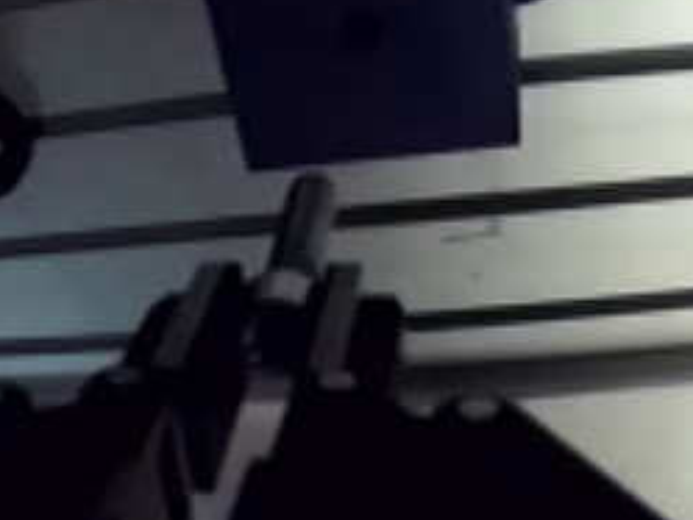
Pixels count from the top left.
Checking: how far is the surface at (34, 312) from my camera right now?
0.429 metres

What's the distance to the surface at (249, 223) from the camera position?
0.397 metres

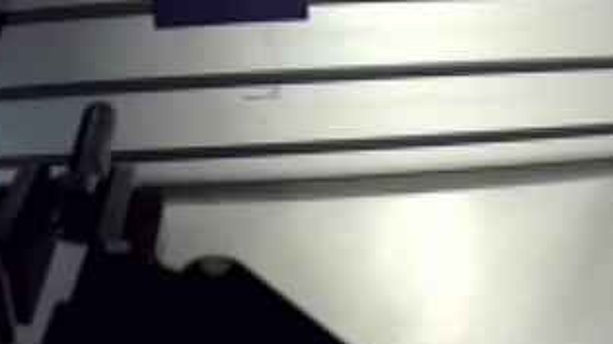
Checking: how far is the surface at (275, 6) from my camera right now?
0.349 metres

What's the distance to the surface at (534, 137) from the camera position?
0.488 metres

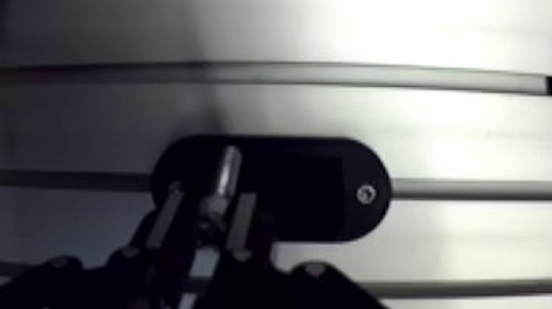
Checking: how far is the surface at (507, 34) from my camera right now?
0.226 metres

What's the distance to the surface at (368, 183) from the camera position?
0.234 metres

